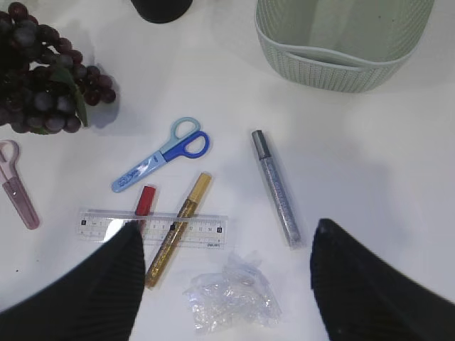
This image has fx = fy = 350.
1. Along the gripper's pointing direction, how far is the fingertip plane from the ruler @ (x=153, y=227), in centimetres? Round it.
21 centimetres
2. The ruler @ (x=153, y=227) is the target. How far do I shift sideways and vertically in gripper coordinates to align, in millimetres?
Left 74 millimetres, down 150 millimetres
